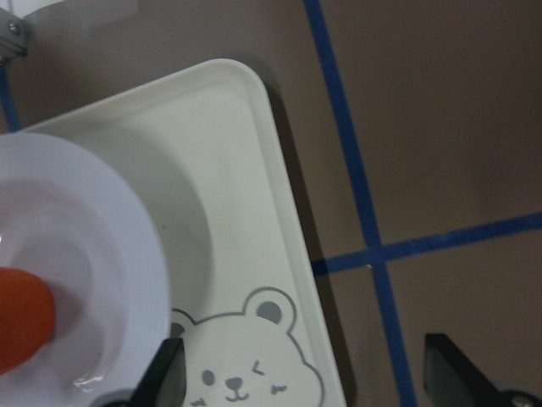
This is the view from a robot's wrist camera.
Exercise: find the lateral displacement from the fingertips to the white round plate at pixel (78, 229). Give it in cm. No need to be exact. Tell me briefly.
Just about 15 cm to the left.
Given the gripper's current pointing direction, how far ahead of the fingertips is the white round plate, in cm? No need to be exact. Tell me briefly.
It's 13 cm.
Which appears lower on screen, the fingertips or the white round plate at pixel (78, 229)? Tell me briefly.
The fingertips are lower in the frame.
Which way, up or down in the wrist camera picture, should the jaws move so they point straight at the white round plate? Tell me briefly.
Camera frame says up.
